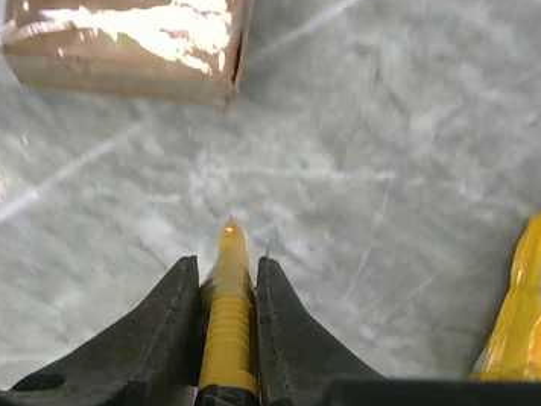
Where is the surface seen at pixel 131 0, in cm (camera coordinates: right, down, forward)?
(-4.7, -6.9, 20.1)

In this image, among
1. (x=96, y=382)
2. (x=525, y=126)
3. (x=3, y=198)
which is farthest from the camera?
(x=525, y=126)

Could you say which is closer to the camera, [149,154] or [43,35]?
[43,35]

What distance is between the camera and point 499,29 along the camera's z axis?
29.3 centimetres

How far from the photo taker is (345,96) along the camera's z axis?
0.29 m

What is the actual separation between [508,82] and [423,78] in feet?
0.14

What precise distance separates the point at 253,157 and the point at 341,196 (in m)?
0.05

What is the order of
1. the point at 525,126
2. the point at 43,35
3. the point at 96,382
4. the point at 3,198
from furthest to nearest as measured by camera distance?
the point at 525,126 > the point at 3,198 > the point at 43,35 > the point at 96,382

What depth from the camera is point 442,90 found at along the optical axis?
294 millimetres

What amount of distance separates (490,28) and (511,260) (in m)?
0.12

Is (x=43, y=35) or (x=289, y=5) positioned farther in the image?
(x=289, y=5)

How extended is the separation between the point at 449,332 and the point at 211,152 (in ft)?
0.51

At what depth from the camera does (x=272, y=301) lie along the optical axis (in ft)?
0.36

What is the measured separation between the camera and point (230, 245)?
0.17 m

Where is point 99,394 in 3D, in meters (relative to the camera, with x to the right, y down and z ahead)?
(-0.019, 0.021, 0.066)

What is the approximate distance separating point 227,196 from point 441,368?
146 millimetres

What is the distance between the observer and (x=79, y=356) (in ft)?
0.28

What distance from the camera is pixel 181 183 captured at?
0.935ft

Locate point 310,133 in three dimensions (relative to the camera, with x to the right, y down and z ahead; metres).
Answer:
(0.019, -0.034, 0.289)

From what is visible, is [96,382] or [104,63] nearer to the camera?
[96,382]

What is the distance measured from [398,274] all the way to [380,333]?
0.106ft

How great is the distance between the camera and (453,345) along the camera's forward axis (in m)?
0.32

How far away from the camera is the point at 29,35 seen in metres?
0.20
